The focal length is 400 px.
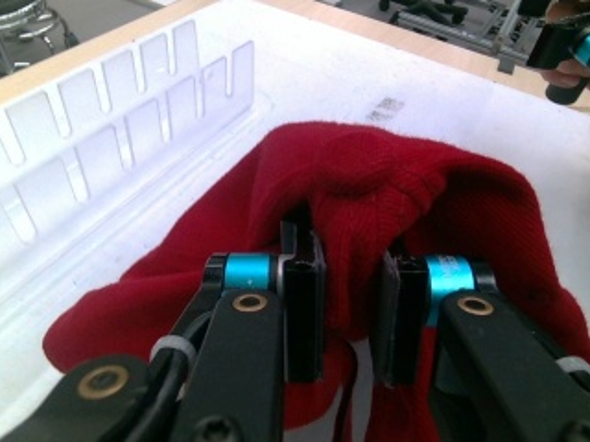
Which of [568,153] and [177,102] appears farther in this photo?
[568,153]

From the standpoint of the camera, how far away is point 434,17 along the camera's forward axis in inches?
86.40

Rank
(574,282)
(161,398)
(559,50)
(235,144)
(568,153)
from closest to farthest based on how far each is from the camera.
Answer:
(161,398) → (559,50) → (574,282) → (235,144) → (568,153)

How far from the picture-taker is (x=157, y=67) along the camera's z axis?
0.346 meters

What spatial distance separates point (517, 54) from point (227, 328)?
217.5cm

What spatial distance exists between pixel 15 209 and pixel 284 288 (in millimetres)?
205

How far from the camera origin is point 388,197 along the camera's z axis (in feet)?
0.296

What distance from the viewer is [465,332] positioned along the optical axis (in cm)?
6.4

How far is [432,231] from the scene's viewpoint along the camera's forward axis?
10.6 cm

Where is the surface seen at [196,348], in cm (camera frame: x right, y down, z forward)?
(-1.7, 2.3, 7.1)

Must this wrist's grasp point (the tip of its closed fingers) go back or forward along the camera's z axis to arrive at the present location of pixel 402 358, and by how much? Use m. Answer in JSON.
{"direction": "back", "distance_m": 0.027}

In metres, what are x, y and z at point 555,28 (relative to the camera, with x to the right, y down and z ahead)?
(0.123, -0.091, 0.186)

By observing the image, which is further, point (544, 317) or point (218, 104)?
point (218, 104)

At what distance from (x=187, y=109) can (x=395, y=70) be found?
275 mm

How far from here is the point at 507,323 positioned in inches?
2.58

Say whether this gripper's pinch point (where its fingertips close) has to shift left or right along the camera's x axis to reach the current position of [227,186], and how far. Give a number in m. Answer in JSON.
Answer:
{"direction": "left", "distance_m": 0.039}

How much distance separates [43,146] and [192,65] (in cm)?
16.0

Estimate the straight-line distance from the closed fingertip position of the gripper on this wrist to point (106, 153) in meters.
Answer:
0.201

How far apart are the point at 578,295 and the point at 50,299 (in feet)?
1.154

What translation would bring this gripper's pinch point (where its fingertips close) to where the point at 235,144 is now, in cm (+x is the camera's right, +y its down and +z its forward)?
(-6.4, -7.3, 23.9)

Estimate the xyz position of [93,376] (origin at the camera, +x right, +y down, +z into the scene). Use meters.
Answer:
(-0.029, 0.022, 0.057)

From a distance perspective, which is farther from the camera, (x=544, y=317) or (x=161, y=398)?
(x=544, y=317)

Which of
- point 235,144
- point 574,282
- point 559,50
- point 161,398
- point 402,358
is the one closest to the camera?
point 161,398

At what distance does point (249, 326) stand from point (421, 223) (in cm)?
6.2

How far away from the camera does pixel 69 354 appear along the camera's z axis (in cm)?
13.4

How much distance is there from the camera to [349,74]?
451mm

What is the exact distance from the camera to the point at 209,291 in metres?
0.083
